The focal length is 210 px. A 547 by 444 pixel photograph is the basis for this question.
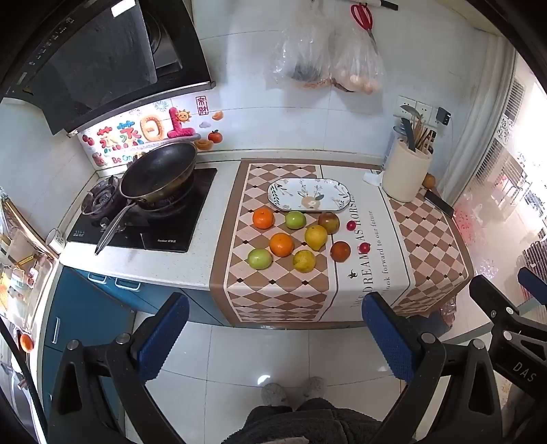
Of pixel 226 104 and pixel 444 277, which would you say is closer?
pixel 444 277

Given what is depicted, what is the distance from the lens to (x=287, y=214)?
1.959ft

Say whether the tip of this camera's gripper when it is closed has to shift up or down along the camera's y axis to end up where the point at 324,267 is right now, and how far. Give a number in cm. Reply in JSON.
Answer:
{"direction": "down", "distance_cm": 6.1}

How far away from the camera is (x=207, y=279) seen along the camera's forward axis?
20.56 inches

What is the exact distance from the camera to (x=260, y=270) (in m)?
0.539

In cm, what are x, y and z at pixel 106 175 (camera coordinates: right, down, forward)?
(-97.4, -32.4, 88.4)

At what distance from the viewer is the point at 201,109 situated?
0.664 metres

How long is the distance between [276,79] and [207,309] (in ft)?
2.827

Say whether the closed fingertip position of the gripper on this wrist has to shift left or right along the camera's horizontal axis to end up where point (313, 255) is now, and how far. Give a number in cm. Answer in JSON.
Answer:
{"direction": "right", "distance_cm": 9.7}

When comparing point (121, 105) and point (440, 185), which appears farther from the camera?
point (440, 185)

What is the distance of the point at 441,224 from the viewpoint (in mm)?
615

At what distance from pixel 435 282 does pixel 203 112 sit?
0.994 m

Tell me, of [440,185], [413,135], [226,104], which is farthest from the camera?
[440,185]

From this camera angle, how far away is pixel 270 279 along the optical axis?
522 mm

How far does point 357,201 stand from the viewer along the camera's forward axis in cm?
68.6

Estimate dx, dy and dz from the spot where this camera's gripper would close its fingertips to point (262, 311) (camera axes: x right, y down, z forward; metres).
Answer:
(-0.038, 0.209, 0.478)

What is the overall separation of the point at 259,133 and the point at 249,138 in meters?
0.050

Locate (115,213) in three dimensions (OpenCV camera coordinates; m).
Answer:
(-0.680, -0.078, 0.700)

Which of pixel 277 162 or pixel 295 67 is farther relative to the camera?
pixel 277 162

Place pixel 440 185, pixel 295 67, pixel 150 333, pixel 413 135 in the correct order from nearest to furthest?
pixel 150 333 < pixel 295 67 < pixel 413 135 < pixel 440 185

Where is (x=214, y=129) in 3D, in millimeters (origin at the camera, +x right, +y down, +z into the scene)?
(-240, -407, 741)

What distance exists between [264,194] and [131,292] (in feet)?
2.267

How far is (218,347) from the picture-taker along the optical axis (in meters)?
1.076

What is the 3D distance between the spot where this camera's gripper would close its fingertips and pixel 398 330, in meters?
0.080

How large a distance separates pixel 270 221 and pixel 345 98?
0.523m

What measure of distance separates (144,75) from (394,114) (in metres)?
0.858

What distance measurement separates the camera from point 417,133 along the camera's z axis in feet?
1.724
